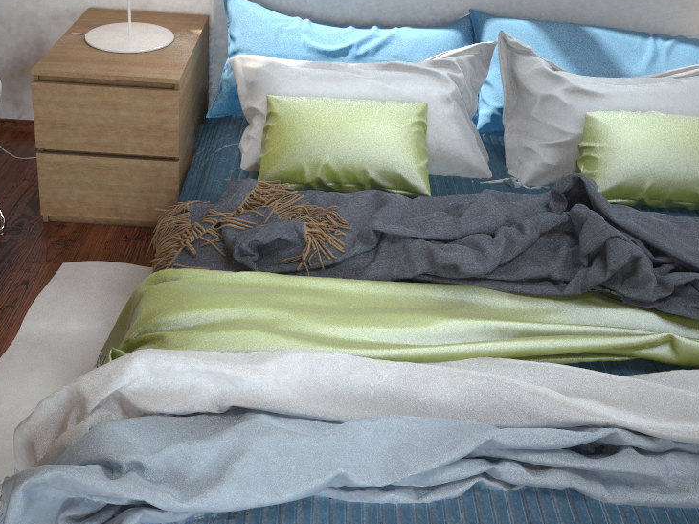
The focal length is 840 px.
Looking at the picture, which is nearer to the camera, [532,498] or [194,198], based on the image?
[532,498]

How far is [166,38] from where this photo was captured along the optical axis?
2.58m

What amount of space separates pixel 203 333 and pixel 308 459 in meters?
0.33

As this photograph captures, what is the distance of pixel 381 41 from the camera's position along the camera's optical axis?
8.65 feet

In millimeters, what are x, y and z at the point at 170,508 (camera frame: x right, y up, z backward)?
(-265, -355, -1335)

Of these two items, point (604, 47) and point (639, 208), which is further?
point (604, 47)

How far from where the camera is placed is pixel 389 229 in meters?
1.90

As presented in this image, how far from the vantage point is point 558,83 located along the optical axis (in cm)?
243

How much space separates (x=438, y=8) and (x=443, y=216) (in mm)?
1173

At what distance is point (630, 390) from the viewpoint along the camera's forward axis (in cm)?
167

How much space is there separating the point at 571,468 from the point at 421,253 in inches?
21.8

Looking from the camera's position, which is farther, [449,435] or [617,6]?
[617,6]

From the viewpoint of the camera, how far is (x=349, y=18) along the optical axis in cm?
284

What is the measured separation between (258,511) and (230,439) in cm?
12

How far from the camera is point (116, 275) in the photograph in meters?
2.38

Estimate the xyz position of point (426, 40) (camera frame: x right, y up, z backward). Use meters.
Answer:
(0.26, 0.72, -2.67)

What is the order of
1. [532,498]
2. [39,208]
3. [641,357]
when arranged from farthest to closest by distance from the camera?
[39,208] → [641,357] → [532,498]

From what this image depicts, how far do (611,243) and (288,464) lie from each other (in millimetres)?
838

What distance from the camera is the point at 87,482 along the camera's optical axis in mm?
1317

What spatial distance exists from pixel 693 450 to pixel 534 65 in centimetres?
127

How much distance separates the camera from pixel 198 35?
2650mm

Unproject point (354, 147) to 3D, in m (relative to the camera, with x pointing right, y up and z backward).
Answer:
(0.01, 0.30, -2.23)

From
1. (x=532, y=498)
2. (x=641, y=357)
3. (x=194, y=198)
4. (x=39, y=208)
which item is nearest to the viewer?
(x=532, y=498)
